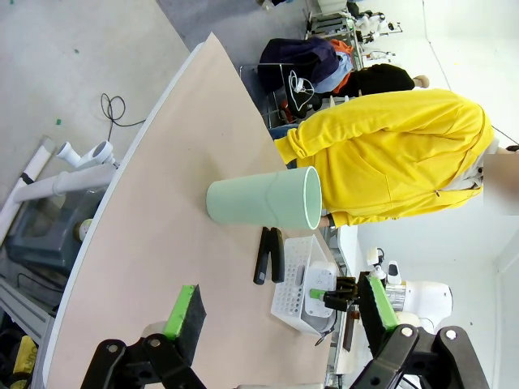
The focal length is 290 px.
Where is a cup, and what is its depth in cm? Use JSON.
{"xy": [280, 198], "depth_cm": 37.9}
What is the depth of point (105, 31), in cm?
108.2
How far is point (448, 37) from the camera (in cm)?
390.0
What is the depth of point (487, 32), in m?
3.393
